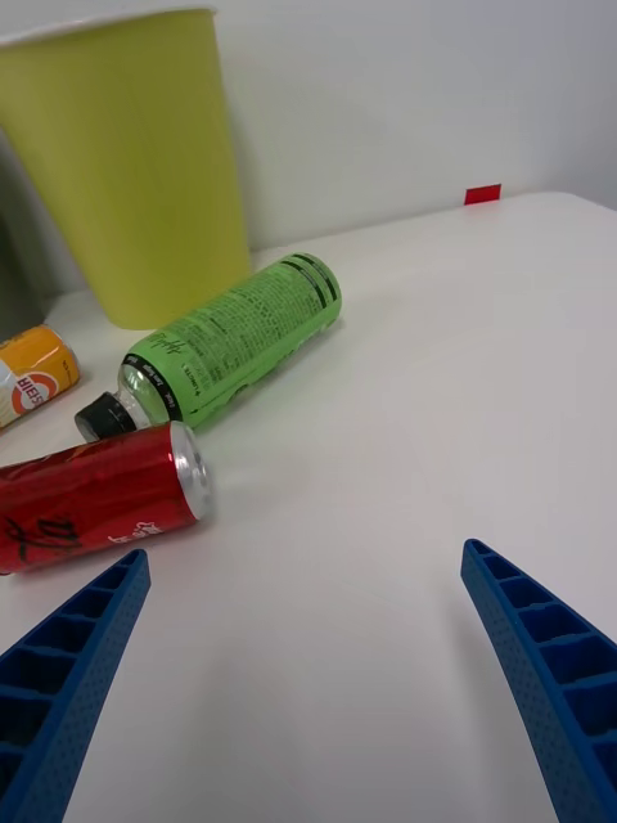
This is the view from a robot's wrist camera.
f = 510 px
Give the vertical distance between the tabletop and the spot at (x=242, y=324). 2.1 in
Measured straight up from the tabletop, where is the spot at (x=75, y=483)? 2.0 in
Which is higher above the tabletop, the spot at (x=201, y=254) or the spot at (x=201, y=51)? The spot at (x=201, y=51)
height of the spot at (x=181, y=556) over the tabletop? 0.0 in
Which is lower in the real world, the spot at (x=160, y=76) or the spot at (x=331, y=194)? The spot at (x=331, y=194)
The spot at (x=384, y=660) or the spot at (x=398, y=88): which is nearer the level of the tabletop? The spot at (x=384, y=660)
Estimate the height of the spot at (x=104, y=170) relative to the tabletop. 5.6 in
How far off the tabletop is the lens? 7.4 in
